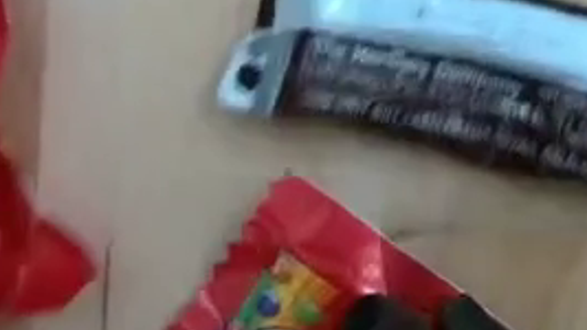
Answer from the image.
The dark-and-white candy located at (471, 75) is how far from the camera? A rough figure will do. 11 centimetres
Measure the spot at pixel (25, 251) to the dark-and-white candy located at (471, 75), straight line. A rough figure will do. 7 centimetres
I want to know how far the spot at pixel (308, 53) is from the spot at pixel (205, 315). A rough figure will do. 4 centimetres
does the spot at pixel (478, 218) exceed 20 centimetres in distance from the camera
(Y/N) N
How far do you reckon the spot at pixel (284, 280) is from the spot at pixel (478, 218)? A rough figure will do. 3 centimetres
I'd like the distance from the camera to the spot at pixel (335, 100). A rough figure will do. 11 centimetres
